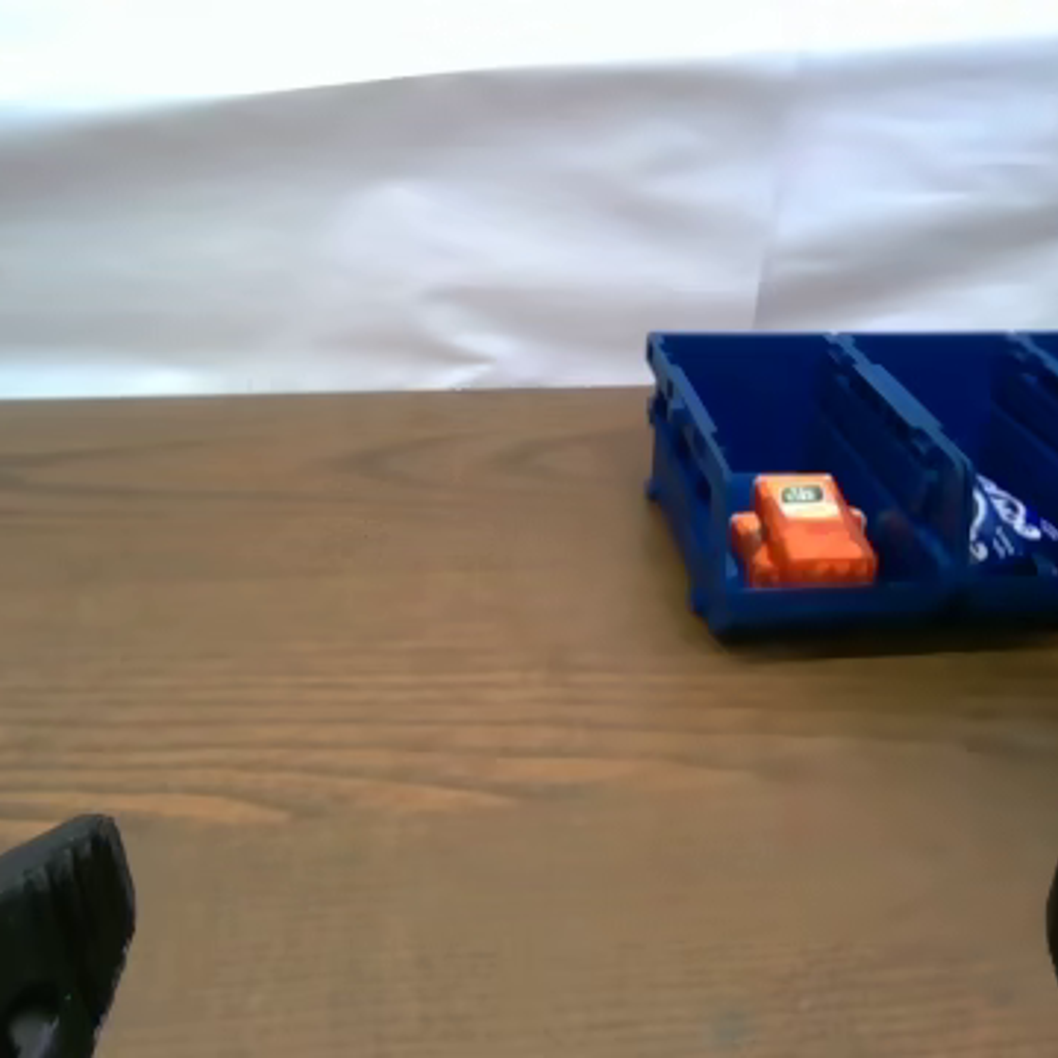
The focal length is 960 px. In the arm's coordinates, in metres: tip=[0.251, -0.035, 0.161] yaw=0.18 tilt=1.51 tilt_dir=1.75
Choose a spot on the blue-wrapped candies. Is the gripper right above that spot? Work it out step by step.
Blue-wrapped candies: at (1009, 521)
Spot straight below the gripper: below the picture
Gap right in the picture ≈ 0.186 m
Gap up in the picture ≈ 0.325 m
Picture right, in the arm's axes = (cos(yaw), sin(yaw)) = (cos(0.18), sin(0.18)) = (0.984, 0.179)
Picture up, in the arm's axes = (-sin(yaw), cos(yaw)) = (-0.179, 0.984)
Move = gap right × picture right + gap up × picture up = 0.186 × (0.984, 0.179) + 0.325 × (-0.179, 0.984) = (0.125, 0.353) m
Target = tip + move = (0.251, -0.035) + (0.125, 0.353) = (0.376, 0.318) m
Distance to move = √(0.125² + 0.353²) = 0.374 m
Lined up (within 0.02 m)? 0.374 ≥ 0.02, so no
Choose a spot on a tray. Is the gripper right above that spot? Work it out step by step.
Tray: at (977, 601)
Spot straight below the gripper: below the picture
Gap right in the picture ≈ 0.154 m
Gap up in the picture ≈ 0.263 m
Picture right, in the arm's axes = (cos(yaw), sin(yaw)) = (cos(0.18), sin(0.18)) = (0.984, 0.179)
Picture up, in the arm's axes = (-sin(yaw), cos(yaw)) = (-0.179, 0.984)
Move = gap right × picture right + gap up × picture up = 0.154 × (0.984, 0.179) + 0.263 × (-0.179, 0.984) = (0.104, 0.286) m
Target = tip + move = (0.251, -0.035) + (0.104, 0.286) = (0.355, 0.251) m
Distance to move = √(0.104² + 0.286²) = 0.304 m
Lined up (within 0.02 m)? 0.304 ≥ 0.02, so no
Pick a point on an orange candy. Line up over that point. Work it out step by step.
Orange candy: at (806, 530)
Spot straight below the gripper: below the picture
Gap right in the picture ≈ 0.084 m
Gap up in the picture ≈ 0.278 m
Picture right, in the arm's axes = (cos(yaw), sin(yaw)) = (cos(0.18), sin(0.18)) = (0.984, 0.179)
Picture up, in the arm's axes = (-sin(yaw), cos(yaw)) = (-0.179, 0.984)
Move = gap right × picture right + gap up × picture up = 0.084 × (0.984, 0.179) + 0.278 × (-0.179, 0.984) = (0.033, 0.289) m
Target = tip + move = (0.251, -0.035) + (0.033, 0.289) = (0.284, 0.254) m
Distance to move = √(0.033² + 0.289²) = 0.291 m
Lined up already (within 0.02 m)? 0.291 ≥ 0.02, so no
